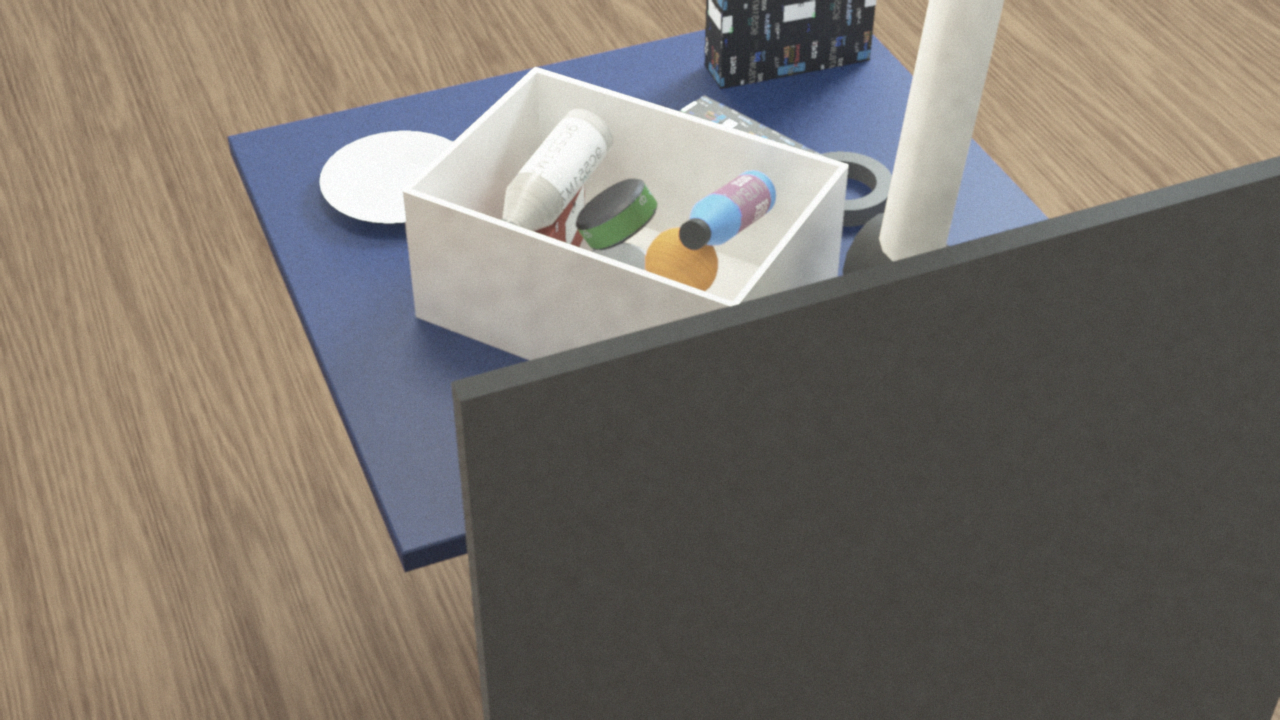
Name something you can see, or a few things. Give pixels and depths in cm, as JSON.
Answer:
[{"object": "can", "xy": [616, 214], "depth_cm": 182.4}, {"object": "bottle", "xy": [728, 211], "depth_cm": 177.8}]

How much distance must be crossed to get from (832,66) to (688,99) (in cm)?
20.0

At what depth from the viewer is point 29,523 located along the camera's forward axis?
2.77 meters

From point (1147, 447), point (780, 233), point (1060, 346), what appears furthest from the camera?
point (780, 233)

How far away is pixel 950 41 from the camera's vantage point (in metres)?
1.62

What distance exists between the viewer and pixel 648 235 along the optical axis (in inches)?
80.03

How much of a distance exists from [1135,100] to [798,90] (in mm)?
1613

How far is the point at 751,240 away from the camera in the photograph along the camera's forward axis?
1.97 metres

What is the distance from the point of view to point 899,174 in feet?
5.66

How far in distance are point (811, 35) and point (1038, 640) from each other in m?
0.92

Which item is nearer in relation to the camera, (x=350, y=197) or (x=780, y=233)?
(x=780, y=233)

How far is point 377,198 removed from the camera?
6.835 ft

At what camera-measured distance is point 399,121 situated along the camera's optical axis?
2.21 metres

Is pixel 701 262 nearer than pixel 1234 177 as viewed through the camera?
No

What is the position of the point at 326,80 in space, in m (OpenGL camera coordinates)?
(-0.649, 0.579, -3.695)

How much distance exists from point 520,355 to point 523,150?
0.27m

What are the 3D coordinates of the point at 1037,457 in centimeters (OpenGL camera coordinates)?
(32.2, -7.9, -144.4)

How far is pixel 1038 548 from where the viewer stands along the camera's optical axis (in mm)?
1530
